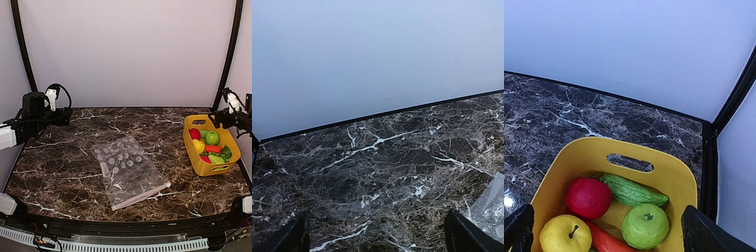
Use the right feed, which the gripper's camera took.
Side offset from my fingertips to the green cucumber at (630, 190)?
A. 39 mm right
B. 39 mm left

A.

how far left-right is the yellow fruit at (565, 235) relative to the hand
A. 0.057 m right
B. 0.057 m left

B.

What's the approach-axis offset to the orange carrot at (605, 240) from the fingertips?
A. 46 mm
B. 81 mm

B.

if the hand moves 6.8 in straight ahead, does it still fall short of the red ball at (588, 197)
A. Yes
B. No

B.

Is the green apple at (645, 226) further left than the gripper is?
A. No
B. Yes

A.

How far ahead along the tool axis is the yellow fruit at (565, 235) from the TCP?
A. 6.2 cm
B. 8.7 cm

A.

